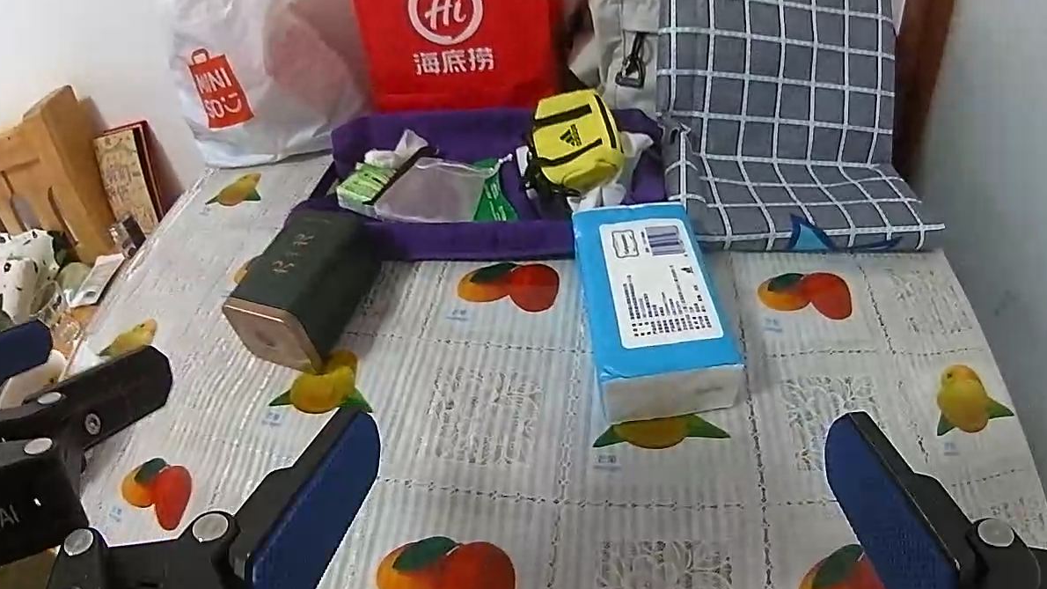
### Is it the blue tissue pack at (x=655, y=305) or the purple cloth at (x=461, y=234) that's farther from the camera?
The purple cloth.

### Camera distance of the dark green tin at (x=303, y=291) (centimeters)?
35.0 centimeters.

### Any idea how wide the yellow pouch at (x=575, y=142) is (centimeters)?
8.5 centimeters.

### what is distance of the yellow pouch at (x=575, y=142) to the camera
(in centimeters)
48.4 centimeters.

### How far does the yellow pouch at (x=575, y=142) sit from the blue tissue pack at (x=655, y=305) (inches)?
7.9 inches.

